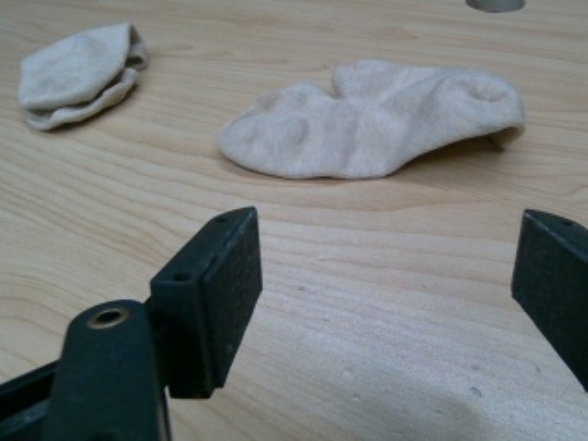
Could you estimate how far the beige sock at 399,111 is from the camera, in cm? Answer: 21.3
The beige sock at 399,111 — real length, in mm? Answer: 144
